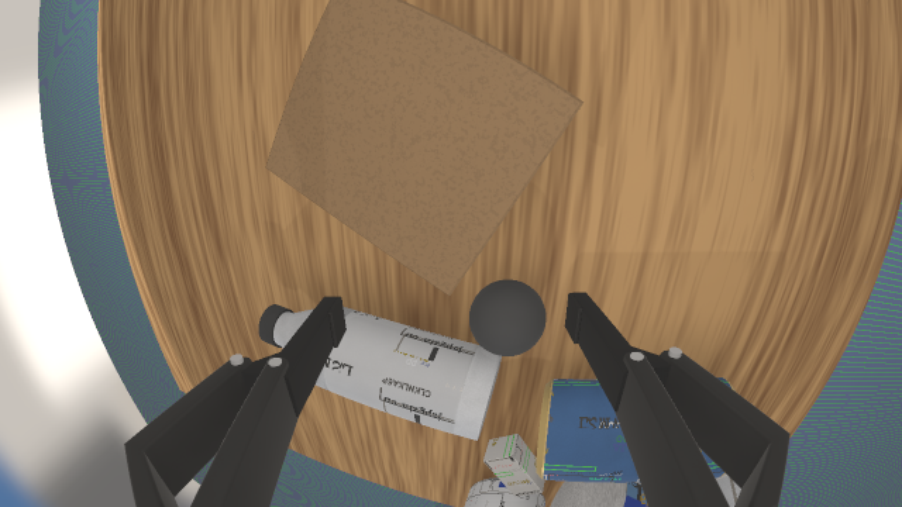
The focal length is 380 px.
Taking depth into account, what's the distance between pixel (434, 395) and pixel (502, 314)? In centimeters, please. Approx. 6 cm
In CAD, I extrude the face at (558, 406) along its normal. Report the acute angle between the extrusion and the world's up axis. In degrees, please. Approx. 73 degrees
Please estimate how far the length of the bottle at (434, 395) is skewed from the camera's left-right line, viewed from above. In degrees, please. Approx. 6 degrees
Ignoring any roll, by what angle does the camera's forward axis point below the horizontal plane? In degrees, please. Approx. 61 degrees
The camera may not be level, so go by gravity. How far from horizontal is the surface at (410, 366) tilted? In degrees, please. Approx. 53 degrees
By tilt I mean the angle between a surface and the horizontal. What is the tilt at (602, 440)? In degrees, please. Approx. 41 degrees
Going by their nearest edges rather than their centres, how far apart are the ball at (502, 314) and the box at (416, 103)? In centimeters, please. Approx. 3 cm
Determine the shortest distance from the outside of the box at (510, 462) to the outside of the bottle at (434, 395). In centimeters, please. Approx. 4 cm
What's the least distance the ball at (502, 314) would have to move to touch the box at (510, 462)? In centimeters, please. Approx. 10 cm
